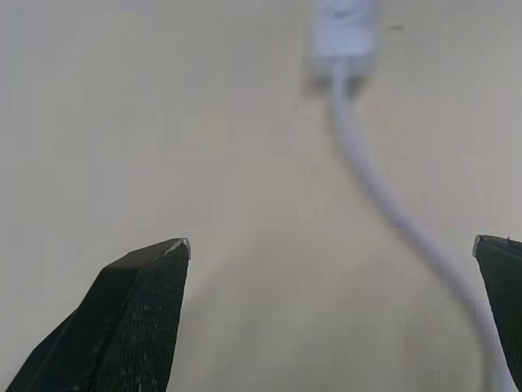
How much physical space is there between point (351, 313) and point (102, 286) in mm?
86

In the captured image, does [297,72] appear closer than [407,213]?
No

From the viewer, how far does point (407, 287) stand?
0.462 ft

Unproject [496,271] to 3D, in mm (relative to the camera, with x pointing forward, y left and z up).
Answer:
(88, -50, -16)

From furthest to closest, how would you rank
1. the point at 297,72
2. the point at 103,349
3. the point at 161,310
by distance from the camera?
the point at 297,72, the point at 161,310, the point at 103,349

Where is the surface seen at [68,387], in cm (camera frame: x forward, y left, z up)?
(5.9, 2.5, -2.5)

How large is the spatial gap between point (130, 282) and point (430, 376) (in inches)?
3.74

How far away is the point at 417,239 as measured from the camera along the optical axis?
0.150m

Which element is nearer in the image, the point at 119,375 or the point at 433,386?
the point at 119,375

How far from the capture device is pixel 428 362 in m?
0.126

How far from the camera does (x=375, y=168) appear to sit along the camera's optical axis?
17.0cm

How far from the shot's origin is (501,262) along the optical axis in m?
0.086

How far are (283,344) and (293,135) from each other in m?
0.090

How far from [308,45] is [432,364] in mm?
156

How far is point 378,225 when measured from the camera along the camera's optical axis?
0.509 feet

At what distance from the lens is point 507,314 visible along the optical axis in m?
0.083

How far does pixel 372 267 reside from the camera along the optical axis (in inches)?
5.76
